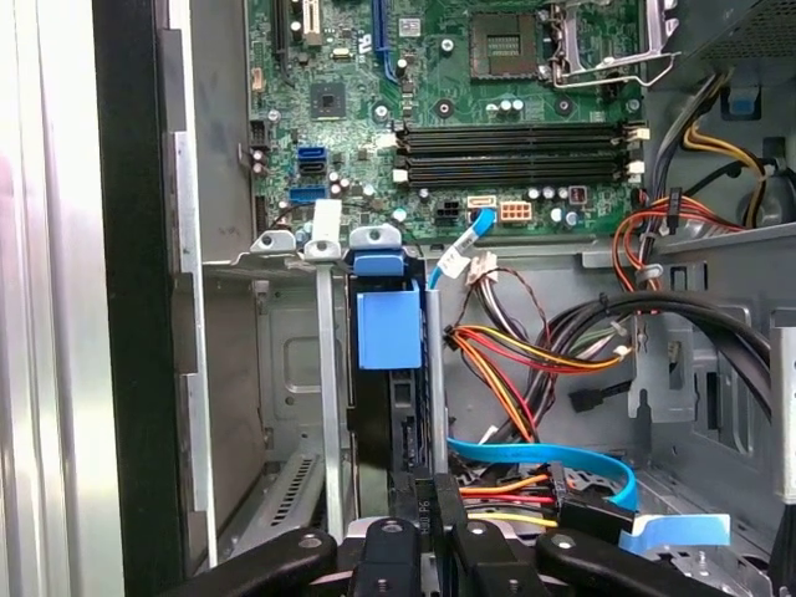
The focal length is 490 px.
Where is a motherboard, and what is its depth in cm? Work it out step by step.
Location: (418, 112)
Opposite edges: (251, 121), (638, 121)
Size in the image = 638 − 251 = 387 px
Physical size ≈ 23.8 cm
Depth = focal length × physical size / size in the image = 490 × 23.8 / 387 = 30.1 cm
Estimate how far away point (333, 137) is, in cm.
30.3
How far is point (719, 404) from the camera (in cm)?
31.5
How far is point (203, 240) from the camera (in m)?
0.230
